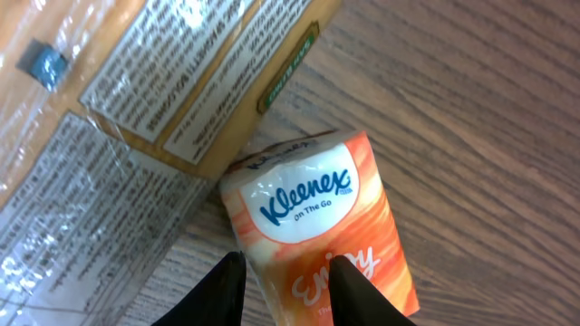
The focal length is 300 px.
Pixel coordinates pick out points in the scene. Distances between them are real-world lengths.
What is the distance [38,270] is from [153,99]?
51 millimetres

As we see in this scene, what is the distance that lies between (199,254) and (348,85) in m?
0.090

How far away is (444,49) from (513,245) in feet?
0.354

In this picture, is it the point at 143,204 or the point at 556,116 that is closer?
the point at 143,204

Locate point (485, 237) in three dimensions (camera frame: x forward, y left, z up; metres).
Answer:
(0.146, -0.099, -0.038)

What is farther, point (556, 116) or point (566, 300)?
point (566, 300)

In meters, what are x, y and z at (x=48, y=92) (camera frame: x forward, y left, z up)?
(0.066, 0.054, 0.016)

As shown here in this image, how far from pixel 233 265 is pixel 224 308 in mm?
13

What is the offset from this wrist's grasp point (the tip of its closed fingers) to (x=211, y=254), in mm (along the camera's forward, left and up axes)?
(23, 30, -2)

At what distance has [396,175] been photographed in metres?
0.130

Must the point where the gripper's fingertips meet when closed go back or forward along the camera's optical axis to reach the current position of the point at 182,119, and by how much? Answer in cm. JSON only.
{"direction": "back", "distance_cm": 1.7}

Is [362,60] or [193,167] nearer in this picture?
[193,167]

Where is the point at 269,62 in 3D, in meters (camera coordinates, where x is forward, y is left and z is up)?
(0.085, 0.005, 0.029)

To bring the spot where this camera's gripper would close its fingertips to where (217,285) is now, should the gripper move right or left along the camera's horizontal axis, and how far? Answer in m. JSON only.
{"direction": "left", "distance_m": 0.017}

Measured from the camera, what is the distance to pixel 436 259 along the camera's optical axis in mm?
142

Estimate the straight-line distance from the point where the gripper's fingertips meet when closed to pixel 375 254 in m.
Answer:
0.030

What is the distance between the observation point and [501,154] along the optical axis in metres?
0.141

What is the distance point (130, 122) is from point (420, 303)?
15.0 centimetres

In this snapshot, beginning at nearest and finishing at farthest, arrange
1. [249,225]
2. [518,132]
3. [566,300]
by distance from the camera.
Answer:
[249,225] → [518,132] → [566,300]

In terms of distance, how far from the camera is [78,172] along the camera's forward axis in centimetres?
7.0

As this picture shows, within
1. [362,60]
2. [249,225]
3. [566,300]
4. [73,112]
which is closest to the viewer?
[73,112]

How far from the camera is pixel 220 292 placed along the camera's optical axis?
70mm

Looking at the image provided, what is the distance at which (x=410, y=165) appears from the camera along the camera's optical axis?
0.131 metres

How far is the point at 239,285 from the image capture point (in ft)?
0.297

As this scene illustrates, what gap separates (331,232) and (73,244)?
0.227 ft

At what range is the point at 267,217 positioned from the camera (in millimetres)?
87

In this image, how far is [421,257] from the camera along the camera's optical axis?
140 mm
